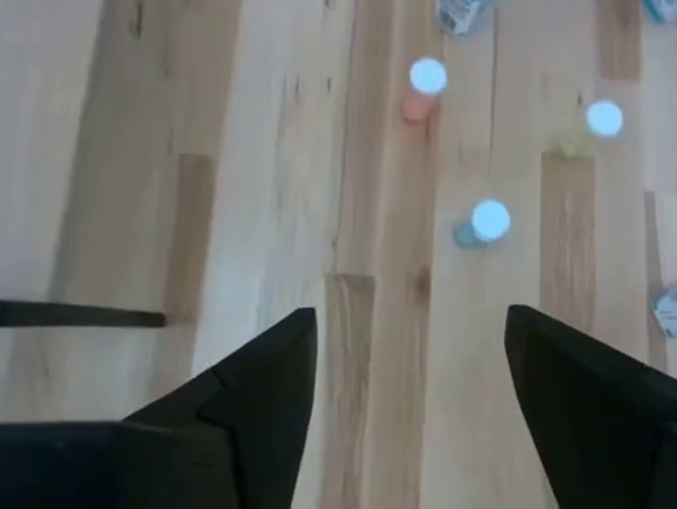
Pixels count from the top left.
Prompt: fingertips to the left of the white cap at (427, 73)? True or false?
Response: True.

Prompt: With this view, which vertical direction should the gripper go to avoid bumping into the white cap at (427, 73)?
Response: Down.

